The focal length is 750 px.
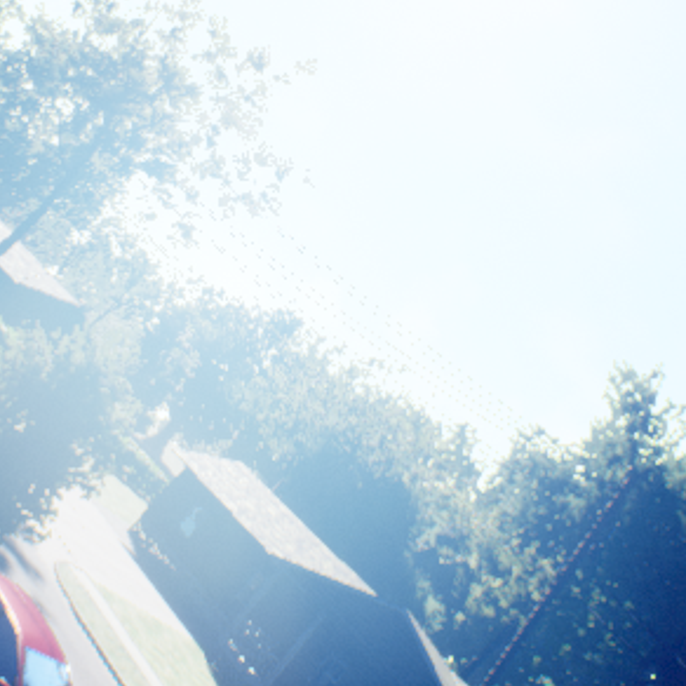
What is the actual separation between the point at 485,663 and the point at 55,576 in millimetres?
65188

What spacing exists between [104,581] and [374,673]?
45.2ft

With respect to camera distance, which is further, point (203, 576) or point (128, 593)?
point (203, 576)

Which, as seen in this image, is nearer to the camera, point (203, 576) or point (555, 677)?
point (203, 576)

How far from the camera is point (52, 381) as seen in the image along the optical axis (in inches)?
477

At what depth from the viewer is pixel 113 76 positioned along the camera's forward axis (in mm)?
38987

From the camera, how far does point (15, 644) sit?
11.5 metres

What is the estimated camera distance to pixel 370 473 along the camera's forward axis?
6876cm

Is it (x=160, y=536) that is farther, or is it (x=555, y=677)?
(x=555, y=677)

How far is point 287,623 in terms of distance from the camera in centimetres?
3769

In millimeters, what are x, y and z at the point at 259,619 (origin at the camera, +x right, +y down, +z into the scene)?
(-4210, 12190, 38103)

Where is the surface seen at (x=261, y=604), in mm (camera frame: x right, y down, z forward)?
(-4139, 11672, 38384)

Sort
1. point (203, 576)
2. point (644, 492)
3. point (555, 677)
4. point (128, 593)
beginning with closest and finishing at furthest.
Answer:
point (128, 593) → point (203, 576) → point (644, 492) → point (555, 677)

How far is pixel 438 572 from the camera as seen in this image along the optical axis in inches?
3321

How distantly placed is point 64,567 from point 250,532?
15.6 metres

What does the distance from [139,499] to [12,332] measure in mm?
18660

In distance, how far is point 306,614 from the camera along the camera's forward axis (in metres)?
37.7

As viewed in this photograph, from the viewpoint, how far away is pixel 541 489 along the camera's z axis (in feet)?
197

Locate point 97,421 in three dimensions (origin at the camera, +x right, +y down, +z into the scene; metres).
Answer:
(-3.88, 1.10, 11.86)

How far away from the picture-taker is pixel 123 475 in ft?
200

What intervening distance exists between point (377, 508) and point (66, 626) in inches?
1828

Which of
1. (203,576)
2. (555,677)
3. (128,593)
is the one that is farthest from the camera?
(555,677)

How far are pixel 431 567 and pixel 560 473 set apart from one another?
81.6ft
